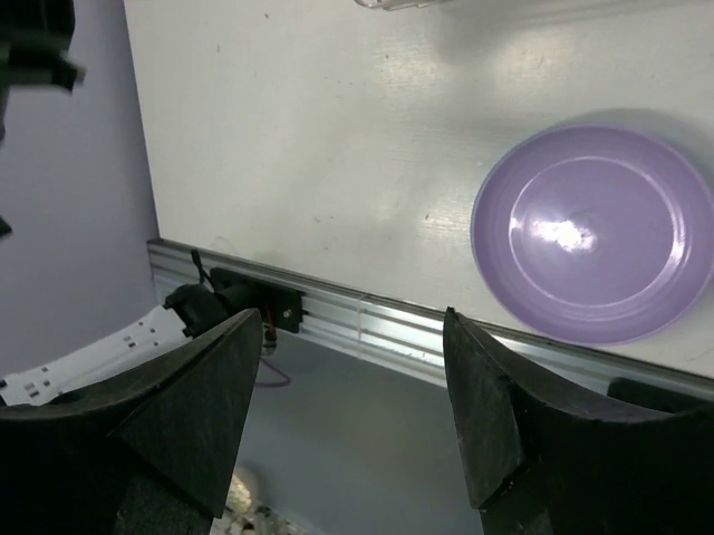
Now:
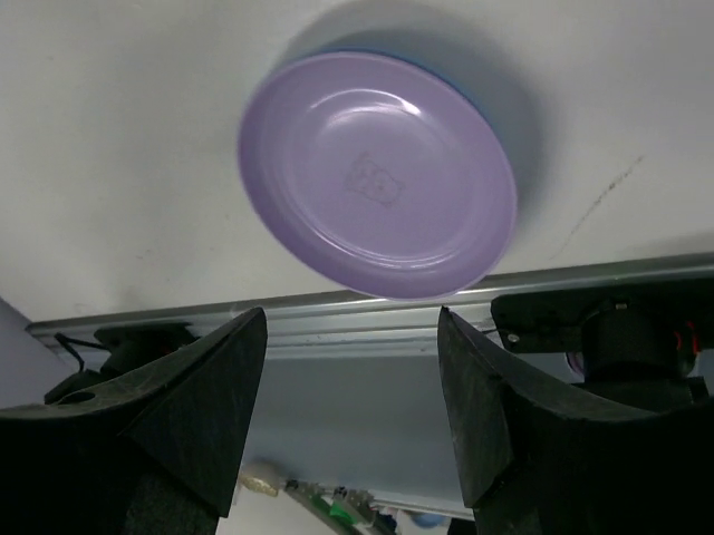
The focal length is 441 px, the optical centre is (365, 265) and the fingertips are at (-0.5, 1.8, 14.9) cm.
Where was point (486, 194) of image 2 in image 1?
[672, 277]
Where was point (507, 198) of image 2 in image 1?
[694, 284]
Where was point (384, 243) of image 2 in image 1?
[554, 288]
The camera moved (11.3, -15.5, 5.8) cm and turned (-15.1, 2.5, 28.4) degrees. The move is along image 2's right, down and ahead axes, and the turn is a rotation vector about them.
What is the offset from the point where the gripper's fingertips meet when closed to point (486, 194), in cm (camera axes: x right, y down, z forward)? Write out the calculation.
Same point in image 1: (672, 277)
Lens distortion: small
Without the rotation = (672, 277) rotated by (15.1, -2.5, -28.4) degrees = (605, 13)
Parallax in y = 13 − 194 = -181 px
Pixels from centre = 13 − 265 = -252 px
Depth = (focal length × move down − pixels from centre × move ahead) ÷ parallax = (441 × (-15.5) − (-252) × 5.8) ÷ (-181) = (-6835.5 − (-1461.6)) ÷ (-181) = -5373.9 ÷ (-181) = 29.7 cm
Right of the camera = (x − centre x) × depth ÷ focal length = (486 − 365) × 29.7 ÷ 441 = 8.1 cm
Down from the camera = (y − centre y) × depth ÷ focal length = (194 − 265) × 29.7 ÷ 441 = -4.8 cm
From the fingertips = (right, down, depth) − fingertips = (8.1, -4.8, 29.7) − (-0.5, 1.8, 14.9) = (8.6, -6.6, 14.8) cm
If I closed now, would that point be between the fingertips? no
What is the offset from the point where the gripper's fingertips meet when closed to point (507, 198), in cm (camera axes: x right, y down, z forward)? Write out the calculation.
Same point in image 1: (694, 284)
Lens distortion: small
Without the rotation = (694, 284) rotated by (15.1, -2.5, -28.4) degrees = (627, 9)
Parallax in y = 9 − 198 = -189 px
Pixels from centre = 9 − 265 = -256 px
Depth = (focal length × move down − pixels from centre × move ahead) ÷ parallax = (441 × (-15.5) − (-256) × 5.8) ÷ (-189) = (-6835.5 − (-1484.8)) ÷ (-189) = -5350.7 ÷ (-189) = 28.3 cm
Right of the camera = (x − centre x) × depth ÷ focal length = (507 − 365) × 28.3 ÷ 441 = 9.1 cm
Down from the camera = (y − centre y) × depth ÷ focal length = (198 − 265) × 28.3 ÷ 441 = -4.3 cm
From the fingertips = (right, down, depth) − fingertips = (9.1, -4.3, 28.3) − (-0.5, 1.8, 14.9) = (9.6, -6.1, 13.4) cm
If I closed now, would that point be between the fingertips? no
